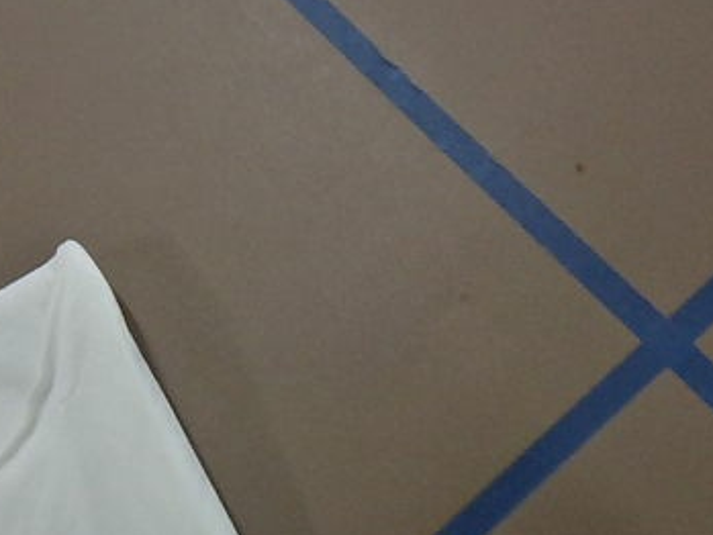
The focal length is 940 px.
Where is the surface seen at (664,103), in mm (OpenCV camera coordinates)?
(97, -52, 305)

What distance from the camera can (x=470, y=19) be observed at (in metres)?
0.33

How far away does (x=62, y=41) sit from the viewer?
0.36m

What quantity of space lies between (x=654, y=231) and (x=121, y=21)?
0.21 metres

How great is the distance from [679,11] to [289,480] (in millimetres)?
196

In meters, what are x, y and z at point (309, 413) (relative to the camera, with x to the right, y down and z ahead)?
(-0.015, 0.046, 0.297)

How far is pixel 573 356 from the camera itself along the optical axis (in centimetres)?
28.7

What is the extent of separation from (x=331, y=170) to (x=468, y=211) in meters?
0.05

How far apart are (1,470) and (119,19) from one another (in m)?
0.17

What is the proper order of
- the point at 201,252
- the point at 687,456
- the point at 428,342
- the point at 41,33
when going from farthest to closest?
the point at 41,33, the point at 201,252, the point at 428,342, the point at 687,456

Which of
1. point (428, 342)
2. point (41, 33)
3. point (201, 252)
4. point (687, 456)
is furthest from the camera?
point (41, 33)

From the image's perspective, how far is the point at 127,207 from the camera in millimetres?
333

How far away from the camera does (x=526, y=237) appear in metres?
0.30

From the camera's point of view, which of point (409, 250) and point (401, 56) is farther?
point (401, 56)

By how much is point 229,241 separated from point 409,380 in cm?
7.9

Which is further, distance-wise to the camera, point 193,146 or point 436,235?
point 193,146

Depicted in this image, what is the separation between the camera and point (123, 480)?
298 mm

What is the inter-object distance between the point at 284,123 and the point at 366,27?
0.146 feet

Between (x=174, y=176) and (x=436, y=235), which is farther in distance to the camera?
(x=174, y=176)

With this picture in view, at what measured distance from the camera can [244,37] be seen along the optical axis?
344 mm

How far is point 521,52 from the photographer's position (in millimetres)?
320

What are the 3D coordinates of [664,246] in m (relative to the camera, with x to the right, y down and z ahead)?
(0.094, -0.006, 0.292)

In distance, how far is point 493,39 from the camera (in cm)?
32.4
